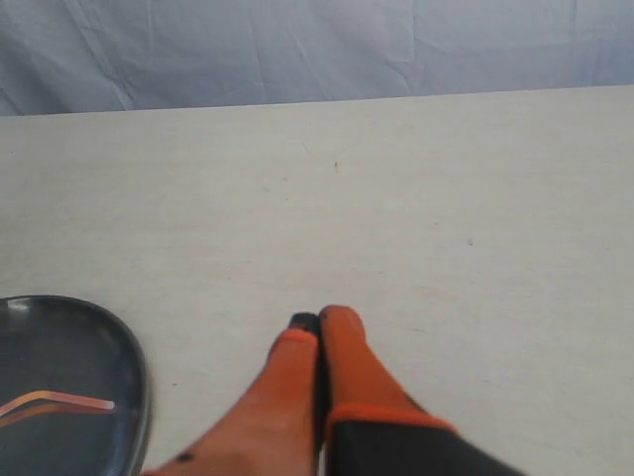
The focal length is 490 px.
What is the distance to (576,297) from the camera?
34.4 cm

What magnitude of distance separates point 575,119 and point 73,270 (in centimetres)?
53.7

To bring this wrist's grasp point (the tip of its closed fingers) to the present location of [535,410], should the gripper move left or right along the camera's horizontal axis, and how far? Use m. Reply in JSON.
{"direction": "right", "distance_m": 0.126}

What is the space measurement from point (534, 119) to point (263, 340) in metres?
0.41

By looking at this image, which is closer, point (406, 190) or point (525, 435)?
point (525, 435)

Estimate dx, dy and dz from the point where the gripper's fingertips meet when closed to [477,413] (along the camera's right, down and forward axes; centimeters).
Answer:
(9.4, 8.1, 16.3)

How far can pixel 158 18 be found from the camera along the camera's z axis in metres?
0.76

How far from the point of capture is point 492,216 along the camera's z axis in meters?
0.43

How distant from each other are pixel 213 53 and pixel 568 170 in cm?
55.7

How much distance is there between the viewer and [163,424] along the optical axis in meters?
0.30

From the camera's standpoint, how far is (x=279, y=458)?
61 mm

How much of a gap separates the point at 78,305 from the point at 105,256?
0.265 ft

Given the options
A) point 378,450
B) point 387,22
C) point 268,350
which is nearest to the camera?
point 378,450

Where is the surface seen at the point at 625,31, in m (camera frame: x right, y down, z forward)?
(0.430, -0.257, 0.682)

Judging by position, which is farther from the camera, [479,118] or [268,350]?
[479,118]

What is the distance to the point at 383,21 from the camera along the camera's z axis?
72.6 cm

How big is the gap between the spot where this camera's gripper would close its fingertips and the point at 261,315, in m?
0.25

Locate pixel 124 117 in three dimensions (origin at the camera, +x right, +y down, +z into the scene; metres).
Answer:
(-0.276, -0.143, 0.709)

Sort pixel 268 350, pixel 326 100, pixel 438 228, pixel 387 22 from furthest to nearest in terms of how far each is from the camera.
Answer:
pixel 326 100, pixel 387 22, pixel 438 228, pixel 268 350

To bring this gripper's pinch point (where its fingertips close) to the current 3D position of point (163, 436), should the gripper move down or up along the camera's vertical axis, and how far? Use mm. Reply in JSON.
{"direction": "down", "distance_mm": 99}

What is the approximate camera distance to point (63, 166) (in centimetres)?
60.3

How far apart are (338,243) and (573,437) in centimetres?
21.8

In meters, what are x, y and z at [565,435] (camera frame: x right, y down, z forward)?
(0.135, 0.118, 0.267)

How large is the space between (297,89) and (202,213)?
0.40 meters

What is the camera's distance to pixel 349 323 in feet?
0.35

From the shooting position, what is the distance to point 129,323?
37.3 cm

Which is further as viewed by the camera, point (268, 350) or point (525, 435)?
point (268, 350)
